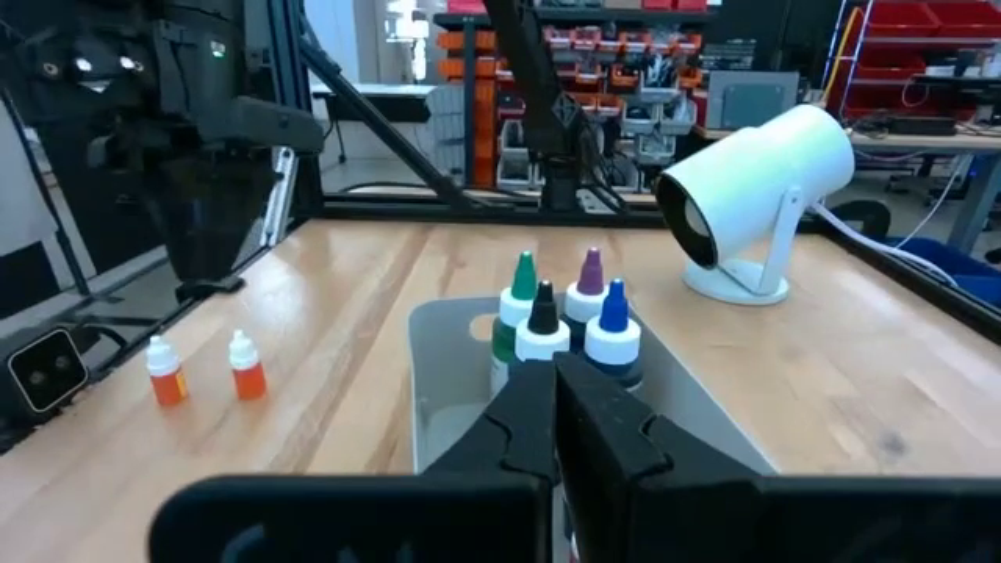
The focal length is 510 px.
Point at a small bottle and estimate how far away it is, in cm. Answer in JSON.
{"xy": [244, 360], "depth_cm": 34.3}
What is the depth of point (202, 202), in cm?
28.3
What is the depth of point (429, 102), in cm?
248.3
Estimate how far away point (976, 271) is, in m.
2.143
